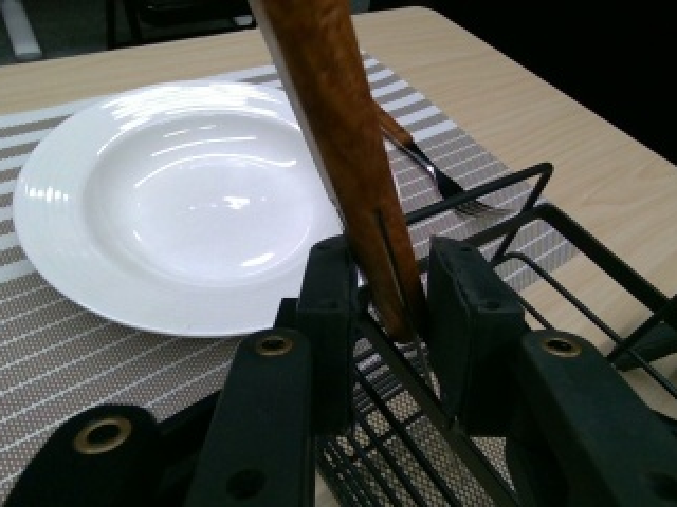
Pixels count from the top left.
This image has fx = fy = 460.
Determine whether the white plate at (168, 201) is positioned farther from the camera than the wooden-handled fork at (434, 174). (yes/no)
No.
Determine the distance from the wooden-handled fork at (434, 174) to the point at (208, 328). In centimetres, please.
About 21.3 cm.
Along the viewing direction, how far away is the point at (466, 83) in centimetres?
About 45.5 cm.
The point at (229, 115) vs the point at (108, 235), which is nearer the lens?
The point at (108, 235).
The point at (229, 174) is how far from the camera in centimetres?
About 30.8 cm.
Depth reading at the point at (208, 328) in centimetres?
About 20.3 cm.
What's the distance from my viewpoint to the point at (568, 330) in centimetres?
About 27.4 cm.
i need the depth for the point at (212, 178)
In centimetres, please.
About 30.3 cm.
